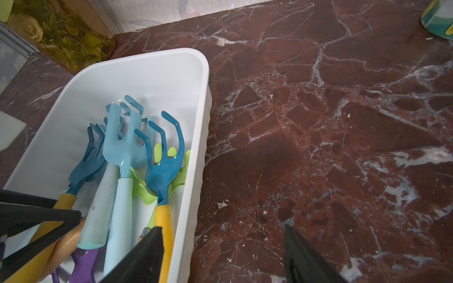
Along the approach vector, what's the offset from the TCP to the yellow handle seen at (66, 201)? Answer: Approx. 0.089 m.
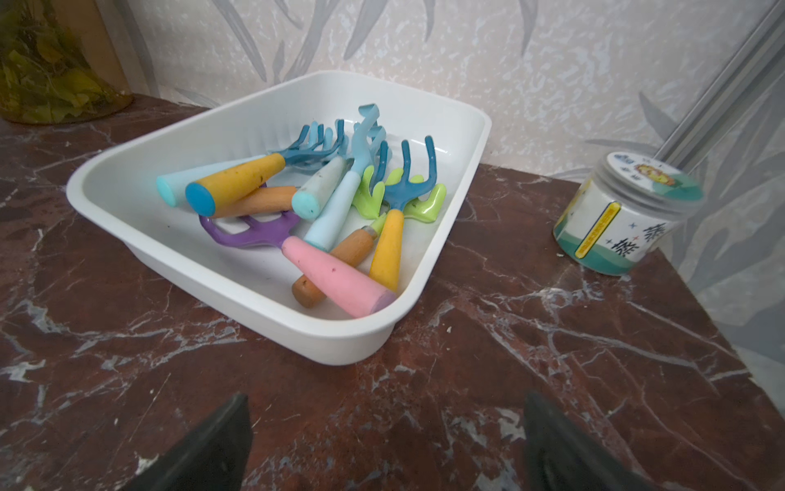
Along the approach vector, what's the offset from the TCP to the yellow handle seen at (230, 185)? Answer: Approx. 0.149 m.
